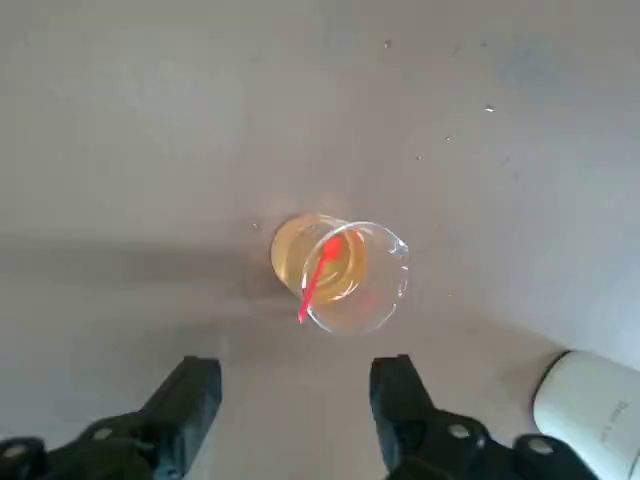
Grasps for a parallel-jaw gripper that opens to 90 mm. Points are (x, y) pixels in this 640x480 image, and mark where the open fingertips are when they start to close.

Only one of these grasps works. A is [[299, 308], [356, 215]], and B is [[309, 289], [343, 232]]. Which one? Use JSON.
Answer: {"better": "A", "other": "too_narrow"}

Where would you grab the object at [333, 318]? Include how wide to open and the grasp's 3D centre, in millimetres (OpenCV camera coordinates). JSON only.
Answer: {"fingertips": [[288, 299], [343, 209]], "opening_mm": 90, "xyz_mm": [-6, 9, 332]}

